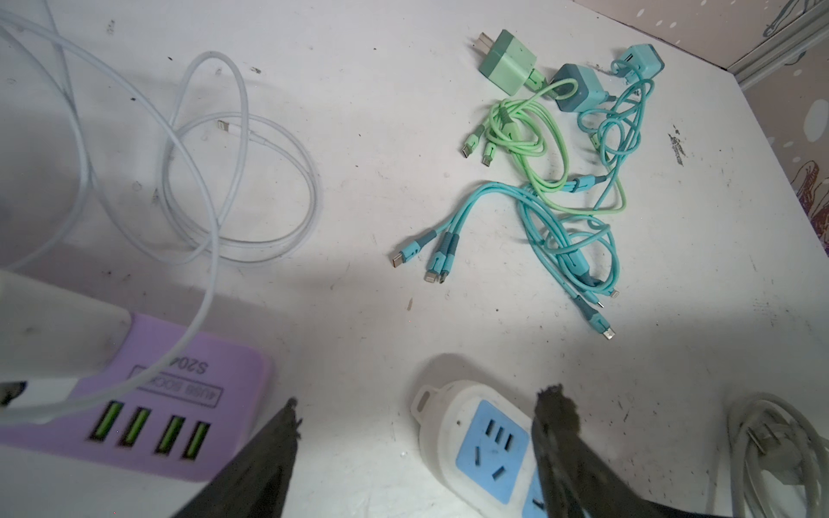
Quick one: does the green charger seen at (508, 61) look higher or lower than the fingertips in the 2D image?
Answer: Higher.
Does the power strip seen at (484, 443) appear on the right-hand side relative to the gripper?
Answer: Yes.
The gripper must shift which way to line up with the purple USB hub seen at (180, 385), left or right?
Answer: Left.
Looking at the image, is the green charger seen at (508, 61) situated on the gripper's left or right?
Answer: Right.
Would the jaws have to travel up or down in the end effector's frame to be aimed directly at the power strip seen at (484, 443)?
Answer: Down.
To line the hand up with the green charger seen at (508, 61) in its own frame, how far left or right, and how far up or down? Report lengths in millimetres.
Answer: 96 mm to the right, 116 mm up.
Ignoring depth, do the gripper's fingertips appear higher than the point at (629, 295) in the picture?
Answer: No.
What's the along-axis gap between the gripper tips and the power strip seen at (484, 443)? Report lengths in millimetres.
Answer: 31 mm.
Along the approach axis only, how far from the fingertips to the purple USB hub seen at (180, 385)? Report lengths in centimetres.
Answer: 2.3 cm.
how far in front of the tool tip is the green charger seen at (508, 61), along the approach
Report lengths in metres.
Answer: 0.263 m.
